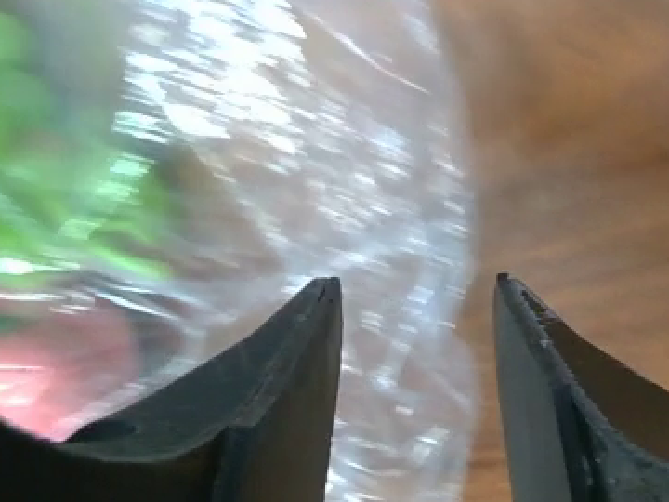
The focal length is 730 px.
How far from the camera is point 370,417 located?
0.242m

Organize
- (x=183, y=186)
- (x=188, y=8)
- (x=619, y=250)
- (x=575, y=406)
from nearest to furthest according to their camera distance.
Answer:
1. (x=575, y=406)
2. (x=619, y=250)
3. (x=188, y=8)
4. (x=183, y=186)

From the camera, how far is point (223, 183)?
0.225 m

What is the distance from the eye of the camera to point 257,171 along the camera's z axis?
21.9 centimetres

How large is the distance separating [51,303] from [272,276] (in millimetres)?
75

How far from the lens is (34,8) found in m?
0.226

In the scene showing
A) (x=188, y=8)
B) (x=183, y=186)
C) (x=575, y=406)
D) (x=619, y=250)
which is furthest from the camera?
(x=183, y=186)

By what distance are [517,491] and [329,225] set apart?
4.52 inches

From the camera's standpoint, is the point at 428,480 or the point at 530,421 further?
the point at 428,480

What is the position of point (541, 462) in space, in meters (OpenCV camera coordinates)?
(0.026, 0.026, 0.090)

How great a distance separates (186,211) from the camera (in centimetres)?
23.1

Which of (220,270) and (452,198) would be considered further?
(220,270)

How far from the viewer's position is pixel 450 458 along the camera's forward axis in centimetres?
23.8

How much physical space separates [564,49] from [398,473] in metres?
0.150

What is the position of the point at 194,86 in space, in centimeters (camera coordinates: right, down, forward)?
(-4.0, -4.8, 21.5)

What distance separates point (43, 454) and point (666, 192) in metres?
0.162

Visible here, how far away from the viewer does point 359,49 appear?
18.8 centimetres

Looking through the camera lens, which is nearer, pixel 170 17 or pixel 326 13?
pixel 326 13

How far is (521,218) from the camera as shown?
19.0cm

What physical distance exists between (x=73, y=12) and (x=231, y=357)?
0.158 metres

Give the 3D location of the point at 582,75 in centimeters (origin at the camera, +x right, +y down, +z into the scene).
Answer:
(5.9, -4.2, 16.7)

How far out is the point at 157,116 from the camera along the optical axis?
0.224m

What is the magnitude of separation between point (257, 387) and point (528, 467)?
40mm
